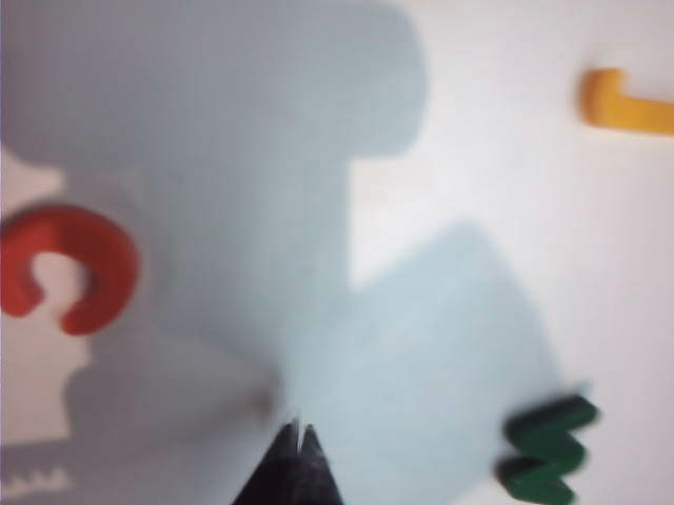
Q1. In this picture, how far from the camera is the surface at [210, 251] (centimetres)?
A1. about 10 cm

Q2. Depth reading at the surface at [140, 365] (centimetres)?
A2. about 10 cm

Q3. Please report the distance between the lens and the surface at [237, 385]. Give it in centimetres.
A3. about 11 cm

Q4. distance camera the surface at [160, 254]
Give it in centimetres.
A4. about 9 cm

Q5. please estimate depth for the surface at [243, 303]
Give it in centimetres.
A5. about 10 cm

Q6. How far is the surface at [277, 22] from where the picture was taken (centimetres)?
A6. about 9 cm

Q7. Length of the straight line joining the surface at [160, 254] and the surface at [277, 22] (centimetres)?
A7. about 5 cm

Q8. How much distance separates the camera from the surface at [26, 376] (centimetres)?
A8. about 9 cm

